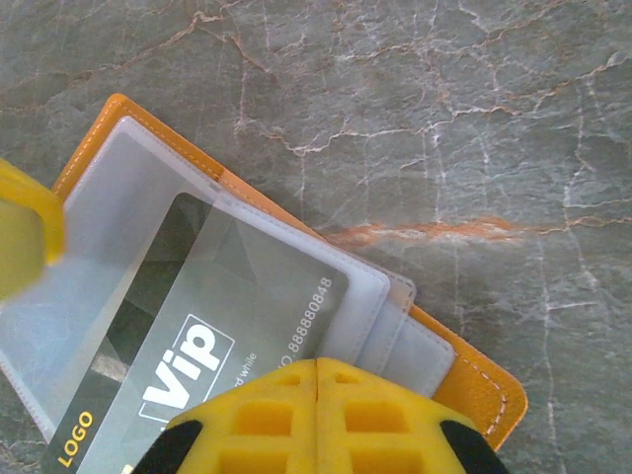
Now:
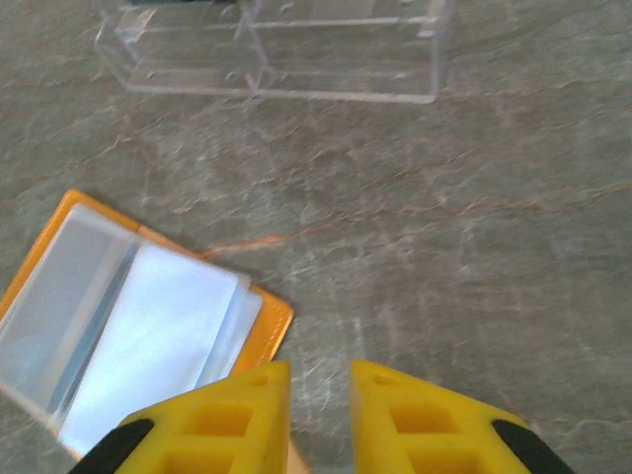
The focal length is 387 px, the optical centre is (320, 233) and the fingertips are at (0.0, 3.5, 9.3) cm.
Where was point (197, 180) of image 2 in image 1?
[337, 97]
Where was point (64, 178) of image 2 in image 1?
[113, 78]
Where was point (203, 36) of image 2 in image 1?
out of view
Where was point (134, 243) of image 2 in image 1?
[213, 195]
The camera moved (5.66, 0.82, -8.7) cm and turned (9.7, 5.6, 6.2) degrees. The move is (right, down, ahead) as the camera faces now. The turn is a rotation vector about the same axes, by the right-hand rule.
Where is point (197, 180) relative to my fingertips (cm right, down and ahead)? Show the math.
Same point in image 1: (337, 97)
Lens distortion: small
With the camera's turn undone = (337, 97) rotated by (-9.7, -5.6, -6.2) degrees = (288, 168)
Disparity in x = 288 − 197 = 91 px
Pixels from centre = 288 − 320 = -32 px
Depth = (focal length × move right − pixels from centre × move ahead) ÷ disparity = (387 × 5.66 − (-32) × (-8.7)) ÷ 91 = (2190.42 − 278.4) ÷ 91 = 1912.02 ÷ 91 = 21.0 cm
Right of the camera = (x − centre x) × depth ÷ focal length = (197 − 320) × 21.0 ÷ 387 = -6.7 cm
Down from the camera = (y − centre y) × depth ÷ focal length = (180 − 233) × 21.0 ÷ 387 = -2.9 cm
From the fingertips = (right, down, depth) − fingertips = (-6.7, -2.9, 21.0) − (0.0, 3.5, 9.3) = (-6.7, -6.4, 11.7) cm
Would the fingertips close on that exact spot? no
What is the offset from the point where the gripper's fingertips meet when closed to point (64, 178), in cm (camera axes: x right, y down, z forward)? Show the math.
Same point in image 1: (113, 78)
Lens distortion: small
With the camera's turn undone = (113, 78) rotated by (-9.7, -5.6, -6.2) degrees = (61, 168)
Disparity in y = 168 − 178 = -10 px
Pixels from centre = 168 − 233 = -65 px
Depth = (focal length × move down − pixels from centre × move ahead) ÷ disparity = (387 × 0.82 − (-65) × (-8.7)) ÷ (-10) = (317.34 − 565.5) ÷ (-10) = -248.16 ÷ (-10) = 24.8 cm
Right of the camera = (x − centre x) × depth ÷ focal length = (64 − 320) × 24.8 ÷ 387 = -16.4 cm
Down from the camera = (y − centre y) × depth ÷ focal length = (178 − 233) × 24.8 ÷ 387 = -3.5 cm
From the fingertips = (right, down, depth) − fingertips = (-16.4, -3.5, 24.8) − (0.0, 3.5, 9.3) = (-16.4, -7.0, 15.5) cm
Would the fingertips close on that exact spot? no
